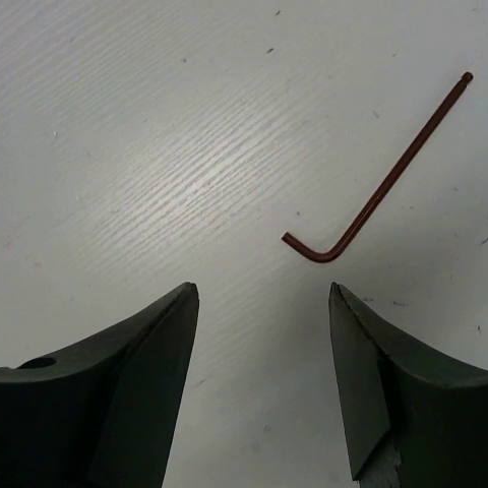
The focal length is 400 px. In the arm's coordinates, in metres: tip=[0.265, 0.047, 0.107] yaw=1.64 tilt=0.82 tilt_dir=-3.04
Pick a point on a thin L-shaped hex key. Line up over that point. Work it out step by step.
Thin L-shaped hex key: at (312, 254)
Where the gripper would land: (276, 266)
Gap right in the image ≈ 0.023 m
Gap up in the image ≈ 0.007 m
Image right, in the arm's axes = (cos(yaw), sin(yaw)) = (cos(1.64), sin(1.64)) = (-0.069, 0.998)
Image up, in the arm's axes = (-sin(yaw), cos(yaw)) = (-0.998, -0.069)
Move = gap right × image right + gap up × image up = 0.023 × (-0.069, 0.998) + 0.007 × (-0.998, -0.069) = (-0.009, 0.022) m
Target = tip + move = (0.265, 0.047) + (-0.009, 0.022) = (0.256, 0.069) m
Length of the move = √((-0.009)² + 0.022²) = 0.024 m
Already lined up (within 0.02 m)? 0.024 ≥ 0.02, so no
